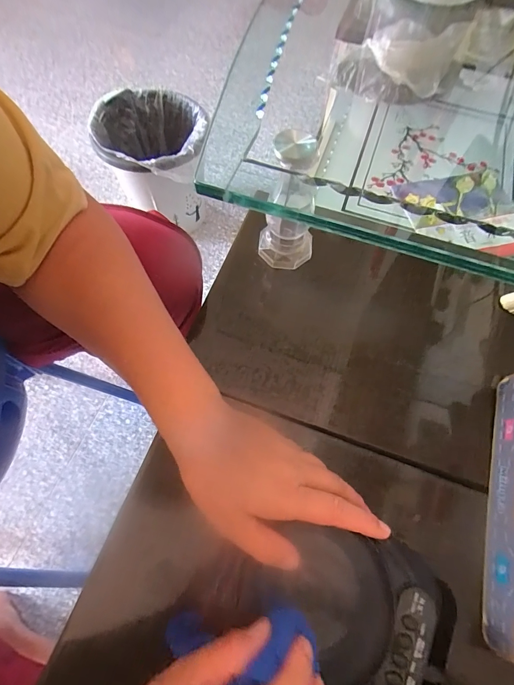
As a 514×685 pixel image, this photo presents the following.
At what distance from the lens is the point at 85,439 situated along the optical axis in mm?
743

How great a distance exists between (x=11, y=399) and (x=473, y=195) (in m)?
0.83

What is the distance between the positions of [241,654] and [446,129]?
3.482ft

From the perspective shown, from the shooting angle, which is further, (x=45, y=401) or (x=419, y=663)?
(x=45, y=401)

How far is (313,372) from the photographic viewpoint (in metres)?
0.42

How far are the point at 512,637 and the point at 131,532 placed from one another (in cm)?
43.7

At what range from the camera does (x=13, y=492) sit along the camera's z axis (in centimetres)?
69.5

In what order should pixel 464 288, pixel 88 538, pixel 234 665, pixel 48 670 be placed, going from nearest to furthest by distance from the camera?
1. pixel 234 665
2. pixel 48 670
3. pixel 88 538
4. pixel 464 288

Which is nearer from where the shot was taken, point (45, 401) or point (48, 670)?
point (48, 670)

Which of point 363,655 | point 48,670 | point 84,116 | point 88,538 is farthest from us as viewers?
point 84,116

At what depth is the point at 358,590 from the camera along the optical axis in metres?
0.25

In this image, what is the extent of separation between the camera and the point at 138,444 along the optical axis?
739 millimetres

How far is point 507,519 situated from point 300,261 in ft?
1.23

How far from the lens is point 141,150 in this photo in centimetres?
84.6

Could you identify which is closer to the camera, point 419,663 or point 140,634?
point 419,663

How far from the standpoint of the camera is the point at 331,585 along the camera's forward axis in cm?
25.4

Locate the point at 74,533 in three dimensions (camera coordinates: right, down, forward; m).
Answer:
(-0.362, 0.380, 0.660)

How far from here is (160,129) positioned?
2.818 feet

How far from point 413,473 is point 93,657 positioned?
41.6 centimetres

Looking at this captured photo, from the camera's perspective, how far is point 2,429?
0.41 m

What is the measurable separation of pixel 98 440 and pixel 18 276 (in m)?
0.58

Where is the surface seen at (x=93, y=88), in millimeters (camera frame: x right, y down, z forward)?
(-611, -950, 1243)

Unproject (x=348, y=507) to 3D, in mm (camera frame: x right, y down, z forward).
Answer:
(71, 128, 257)
